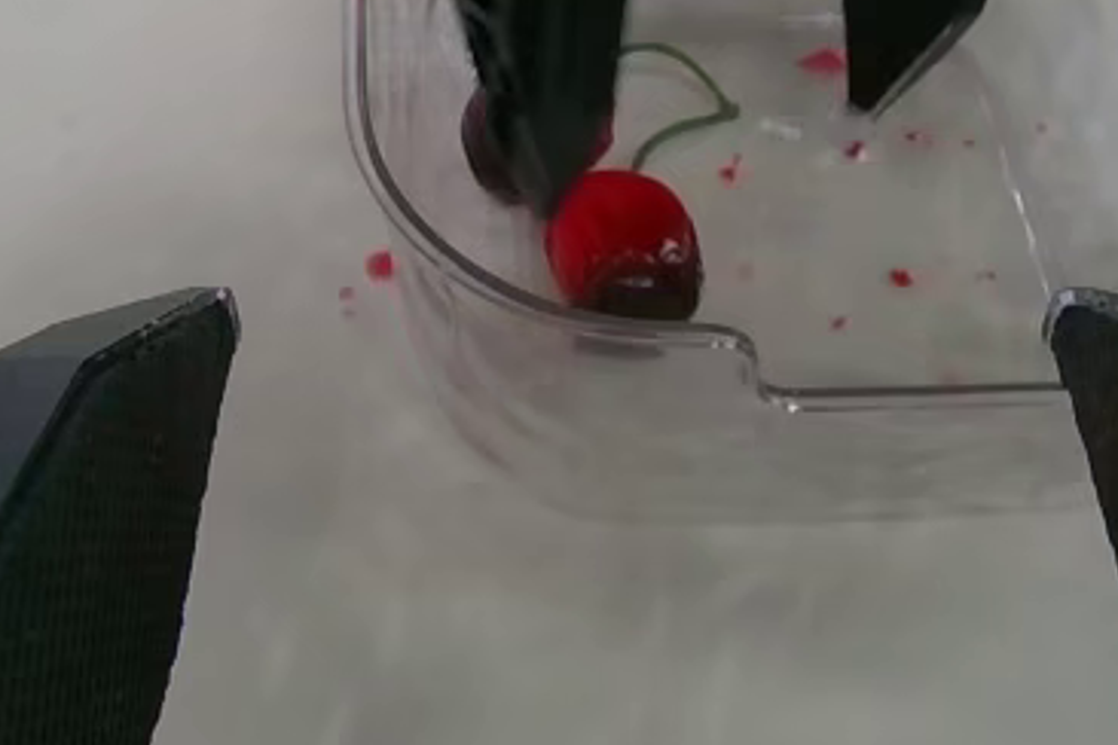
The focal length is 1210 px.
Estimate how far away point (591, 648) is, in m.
0.198
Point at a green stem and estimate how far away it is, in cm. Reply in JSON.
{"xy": [646, 148], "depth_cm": 25.6}
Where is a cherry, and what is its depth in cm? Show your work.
Position in the image: (618, 239)
Opposite edges: (545, 244), (697, 244)
Span in pixels = 697 − 545 = 152 px
Real span ≈ 2.9 cm
Distance from the camera = focal length × real span ÷ span in pixels = 1210 × 2.9 ÷ 152 = 23.1 cm
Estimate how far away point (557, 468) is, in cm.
21.5
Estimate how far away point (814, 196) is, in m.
0.250
